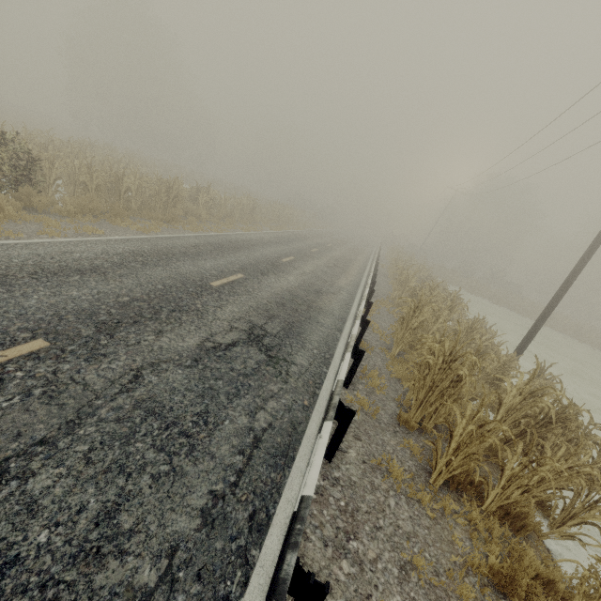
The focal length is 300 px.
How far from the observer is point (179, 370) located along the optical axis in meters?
4.36

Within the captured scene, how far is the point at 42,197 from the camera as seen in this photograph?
8781 millimetres

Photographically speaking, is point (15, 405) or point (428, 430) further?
point (428, 430)

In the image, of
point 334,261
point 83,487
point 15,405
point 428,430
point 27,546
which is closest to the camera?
point 27,546

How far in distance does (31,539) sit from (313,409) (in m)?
3.37

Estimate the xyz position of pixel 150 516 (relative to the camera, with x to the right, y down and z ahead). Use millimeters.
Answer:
(-1292, 1859, 2592)

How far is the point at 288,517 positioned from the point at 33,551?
80.9 inches

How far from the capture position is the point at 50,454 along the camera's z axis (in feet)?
8.89

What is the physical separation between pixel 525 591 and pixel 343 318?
6.68 metres

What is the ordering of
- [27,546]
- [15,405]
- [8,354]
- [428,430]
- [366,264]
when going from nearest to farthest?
[27,546], [15,405], [8,354], [428,430], [366,264]

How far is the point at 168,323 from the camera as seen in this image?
211 inches

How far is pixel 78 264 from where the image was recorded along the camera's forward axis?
20.7 feet

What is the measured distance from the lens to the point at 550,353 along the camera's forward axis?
21.3 m

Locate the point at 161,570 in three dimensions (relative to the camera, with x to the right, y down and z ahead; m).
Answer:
(-1.06, 2.07, 2.30)

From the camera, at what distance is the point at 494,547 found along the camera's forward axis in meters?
3.77

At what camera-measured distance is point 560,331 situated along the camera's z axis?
30.6 metres

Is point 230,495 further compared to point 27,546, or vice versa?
point 230,495

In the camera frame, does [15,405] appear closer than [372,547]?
Yes
